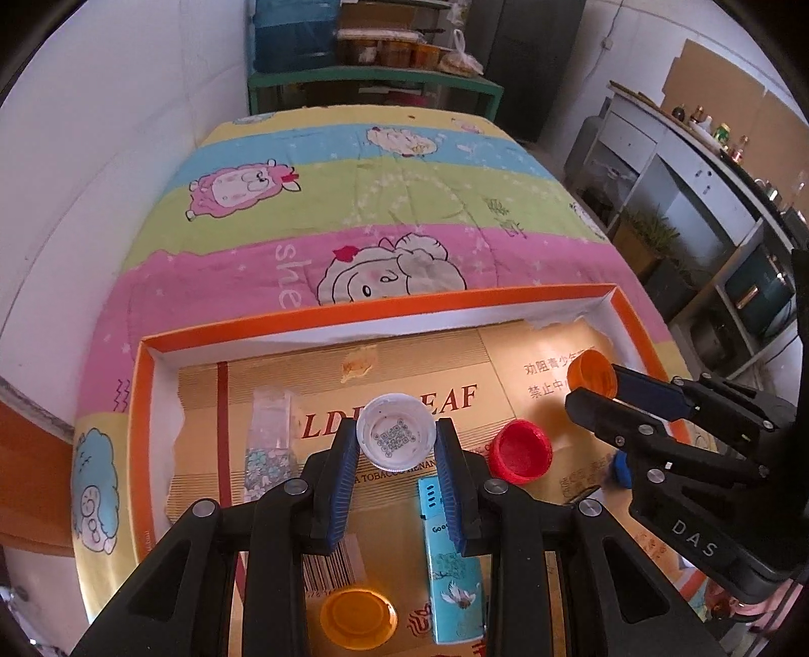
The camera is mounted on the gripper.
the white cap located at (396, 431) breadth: 30 mm.
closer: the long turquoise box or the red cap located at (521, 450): The long turquoise box.
